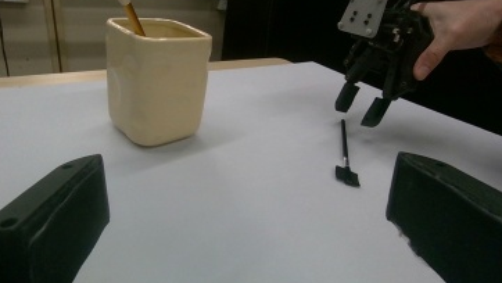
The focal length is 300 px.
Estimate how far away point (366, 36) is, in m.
0.345
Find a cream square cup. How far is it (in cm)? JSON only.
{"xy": [157, 63], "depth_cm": 25.7}
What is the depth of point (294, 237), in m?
0.234
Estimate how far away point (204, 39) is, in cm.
27.8
